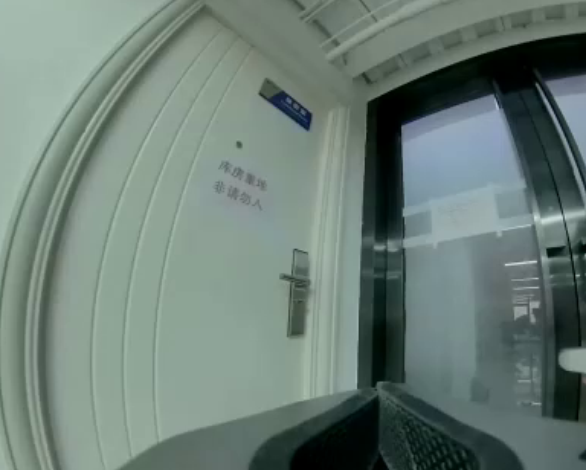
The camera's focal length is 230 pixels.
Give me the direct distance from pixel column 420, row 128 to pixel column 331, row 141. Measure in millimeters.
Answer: 606 millimeters
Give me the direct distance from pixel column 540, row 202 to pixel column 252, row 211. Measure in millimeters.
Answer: 1146 millimeters
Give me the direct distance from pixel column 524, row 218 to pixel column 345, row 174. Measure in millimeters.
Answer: 878 millimeters
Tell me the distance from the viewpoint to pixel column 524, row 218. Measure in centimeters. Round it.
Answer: 63 centimeters
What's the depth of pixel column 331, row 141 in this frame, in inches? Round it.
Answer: 46 inches
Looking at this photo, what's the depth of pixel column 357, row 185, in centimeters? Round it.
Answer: 125 centimeters
